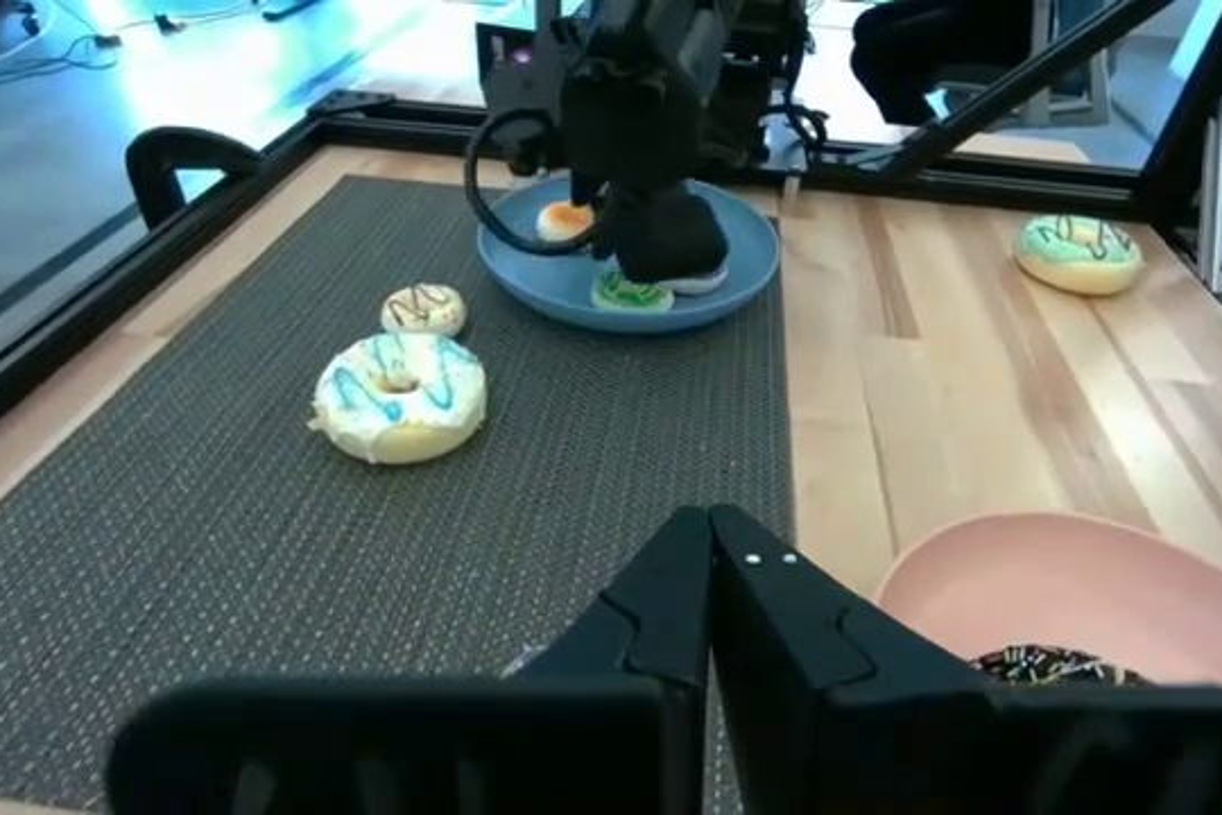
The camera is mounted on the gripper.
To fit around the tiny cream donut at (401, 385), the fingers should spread 81 millimetres.
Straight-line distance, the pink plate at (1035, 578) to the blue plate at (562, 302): 281 millimetres.
